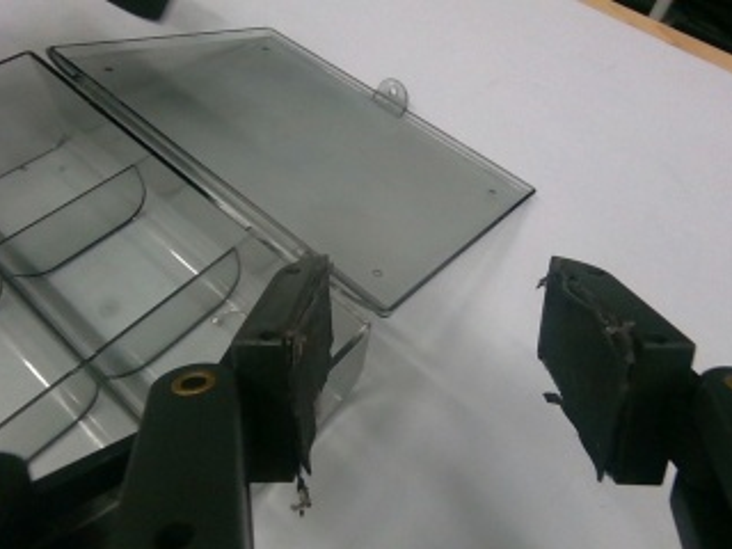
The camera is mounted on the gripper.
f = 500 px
The estimated depth of point (197, 428) from the camera is 6 centimeters.
The range from the camera to point (403, 280) is 21 centimeters.
The vector from point (90, 243) to point (332, 69) has a length of 16 centimeters.
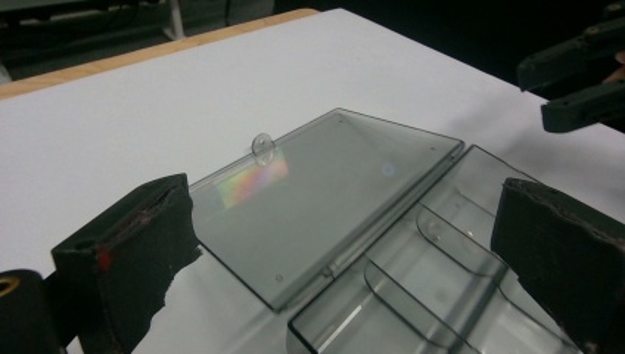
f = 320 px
The estimated depth of point (123, 149) from the camera is 25 centimeters.
The range from the camera to point (49, 46) is 158 centimeters.
The vector from point (123, 149) to point (516, 106) has a length of 40 centimeters.
